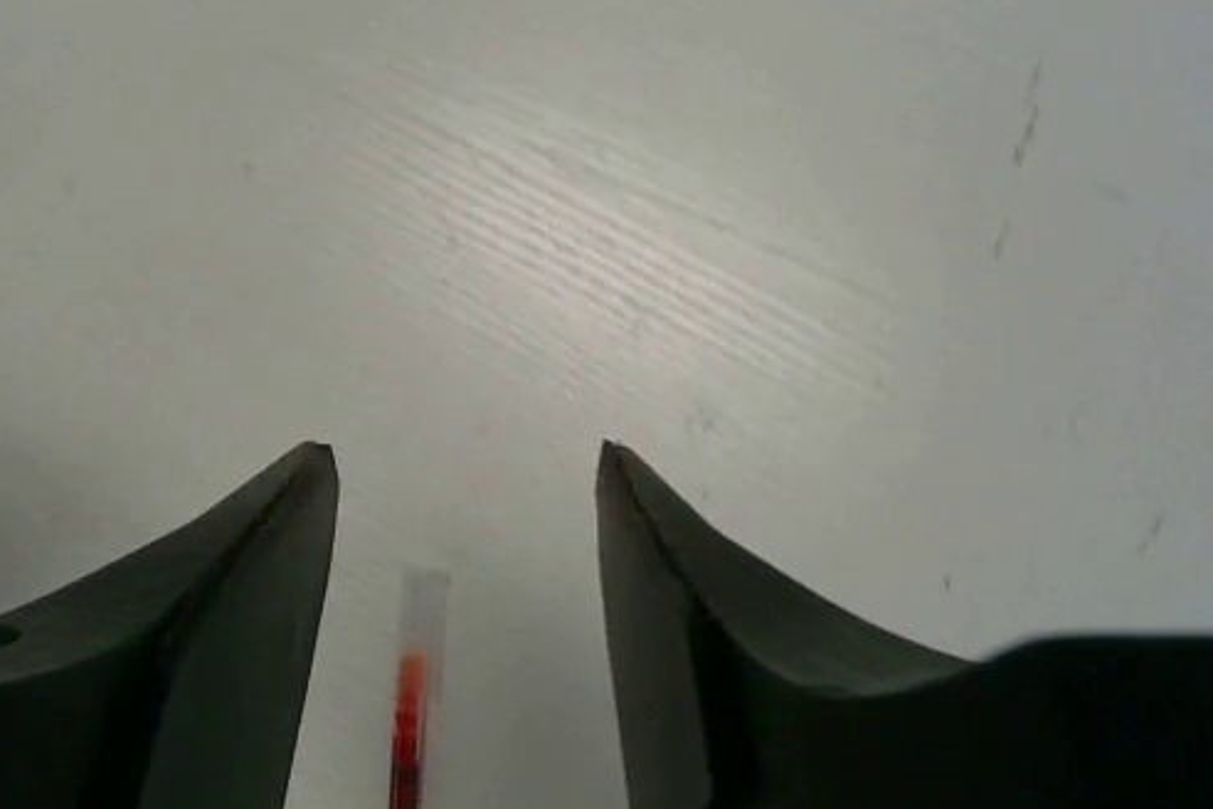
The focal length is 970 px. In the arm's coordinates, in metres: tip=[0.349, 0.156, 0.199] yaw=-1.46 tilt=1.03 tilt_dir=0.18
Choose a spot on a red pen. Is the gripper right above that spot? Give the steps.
Red pen: at (425, 585)
Spot straight below the gripper: (554, 483)
Offset right in the image ≈ -0.044 m
Offset up in the image ≈ -0.034 m
Image right, in the arm's axes = (cos(yaw), sin(yaw)) = (cos(-1.46), sin(-1.46)) = (0.111, -0.994)
Image up, in the arm's axes = (-sin(yaw), cos(yaw)) = (0.994, 0.111)
Move = offset right * image right + offset up * image up = -0.044 * (0.111, -0.994) + (-0.034) * (0.994, 0.111) = (-0.039, 0.040) m
Goal = tip + move = (0.349, 0.156) + (-0.039, 0.040) = (0.310, 0.196) m
Length of the move = sqrt((-0.039)^2 + 0.040^2) = 0.056 m
Lined up (within 0.02 m)? 0.056 >= 0.02, so no
